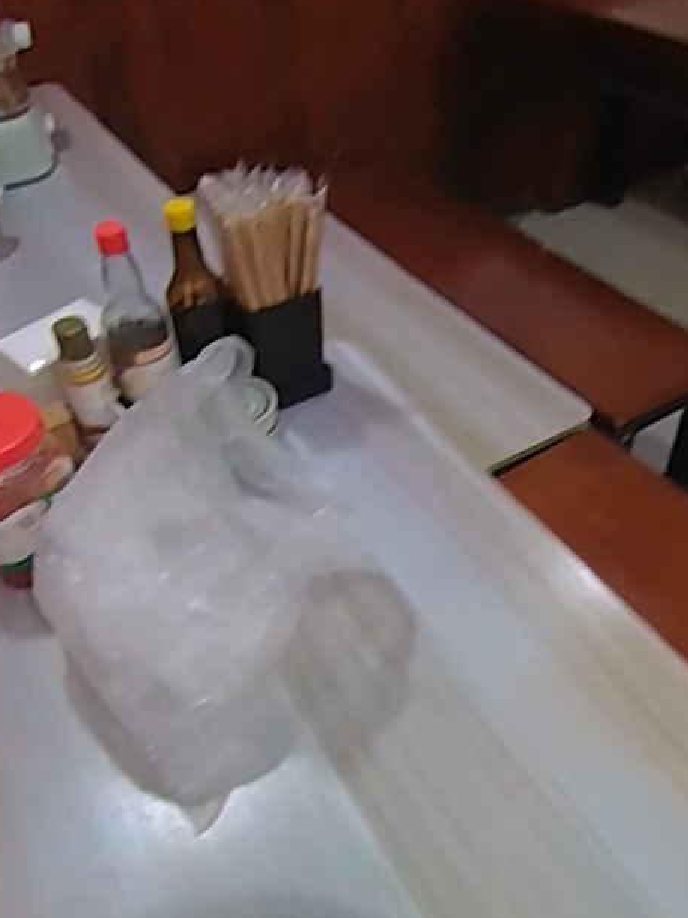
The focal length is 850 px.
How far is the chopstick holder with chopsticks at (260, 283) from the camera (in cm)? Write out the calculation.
Edge pixels: (278, 169), (283, 408)
True span ≈ 26.0 cm
Span in pixels = √((283 - 278)² + (408 - 169)²) = 239 px
Distance from the camera = focal length × true span / span in pixels = 850 × 26.0 / 239 = 92.5 cm
